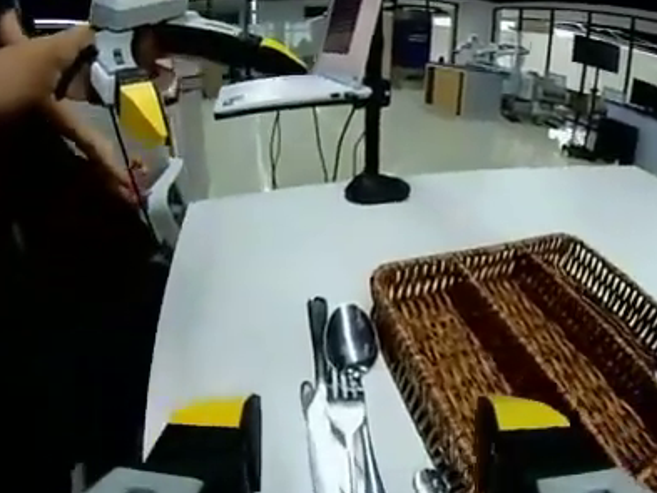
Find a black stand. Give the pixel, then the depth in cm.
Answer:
[373, 142], 78.2 cm

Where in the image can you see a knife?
[318,435]

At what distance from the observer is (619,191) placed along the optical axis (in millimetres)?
589

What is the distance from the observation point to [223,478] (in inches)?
2.54

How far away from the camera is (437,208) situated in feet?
1.69

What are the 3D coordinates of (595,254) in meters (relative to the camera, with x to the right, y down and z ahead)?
(0.288, 0.009, 0.304)

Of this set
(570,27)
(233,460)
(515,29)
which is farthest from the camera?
(515,29)

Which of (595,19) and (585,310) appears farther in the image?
(595,19)

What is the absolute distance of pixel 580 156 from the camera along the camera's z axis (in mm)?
3523

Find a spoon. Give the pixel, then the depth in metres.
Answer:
(351, 343), 0.276 metres

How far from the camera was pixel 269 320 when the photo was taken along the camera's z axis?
327 millimetres

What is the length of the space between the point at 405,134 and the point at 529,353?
13.402 ft

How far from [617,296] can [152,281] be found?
53.3 cm

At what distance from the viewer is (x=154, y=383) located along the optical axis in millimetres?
260

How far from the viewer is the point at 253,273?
39.3 cm

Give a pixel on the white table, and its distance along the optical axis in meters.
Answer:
(243, 261), 0.413 meters

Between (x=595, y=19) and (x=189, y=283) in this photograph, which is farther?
(x=595, y=19)

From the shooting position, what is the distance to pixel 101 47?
0.609 ft

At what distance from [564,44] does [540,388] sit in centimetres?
649.8

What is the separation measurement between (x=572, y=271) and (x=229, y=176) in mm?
2940

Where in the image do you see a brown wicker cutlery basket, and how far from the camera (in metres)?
(397, 326), 0.246 metres

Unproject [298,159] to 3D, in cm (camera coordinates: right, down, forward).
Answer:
(-29.1, -82.3, 328.6)
